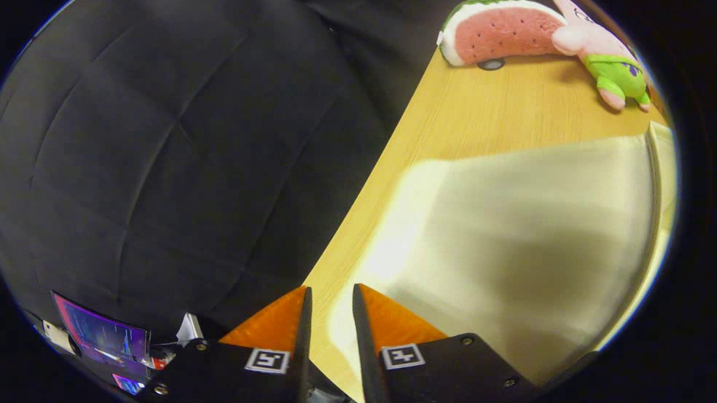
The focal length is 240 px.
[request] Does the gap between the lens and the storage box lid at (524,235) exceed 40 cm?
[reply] no
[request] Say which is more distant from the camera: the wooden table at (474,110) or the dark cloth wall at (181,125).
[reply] the dark cloth wall
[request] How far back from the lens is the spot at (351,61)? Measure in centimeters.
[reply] roughly 69.1 cm
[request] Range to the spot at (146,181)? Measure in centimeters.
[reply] roughly 42.7 cm
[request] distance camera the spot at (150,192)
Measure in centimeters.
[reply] roughly 43.9 cm
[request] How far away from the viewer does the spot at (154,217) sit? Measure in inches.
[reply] roughly 17.9 in
